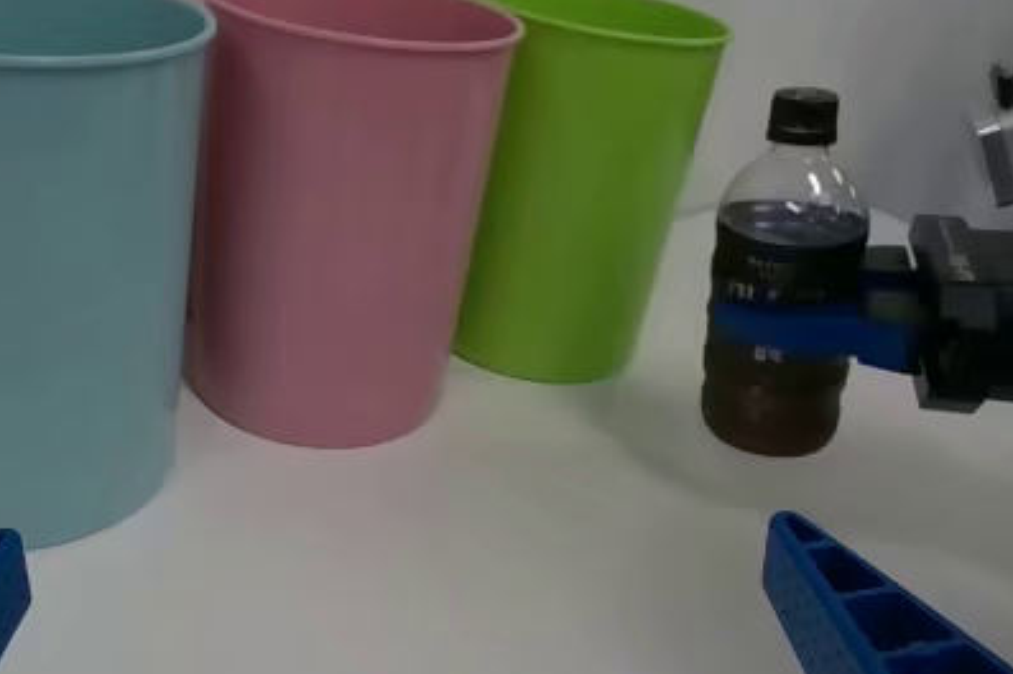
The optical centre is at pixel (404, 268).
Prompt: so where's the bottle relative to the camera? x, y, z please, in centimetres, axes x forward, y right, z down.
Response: [47.9, 18.6, -2.3]

